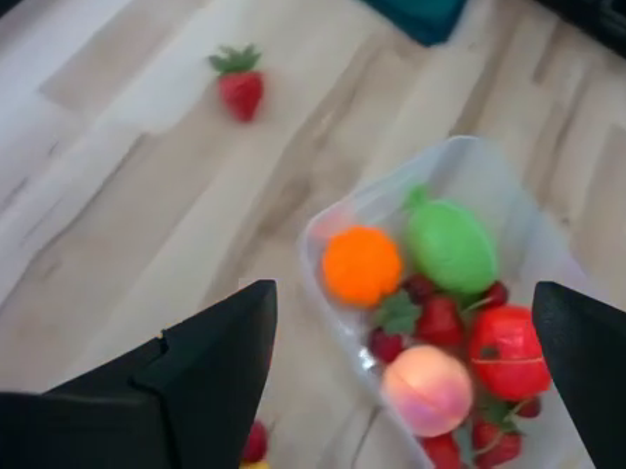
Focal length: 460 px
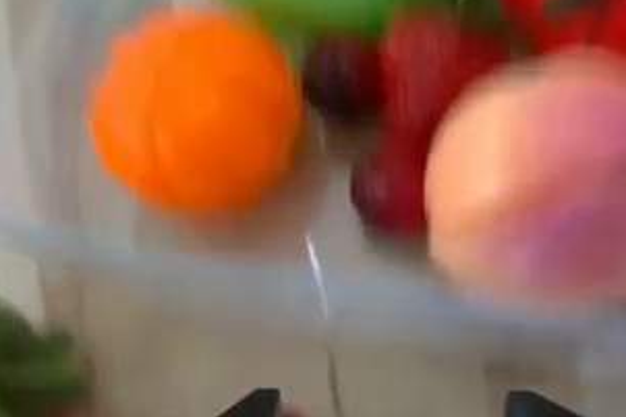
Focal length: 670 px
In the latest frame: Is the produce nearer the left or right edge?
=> Left
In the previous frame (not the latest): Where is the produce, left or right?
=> Right
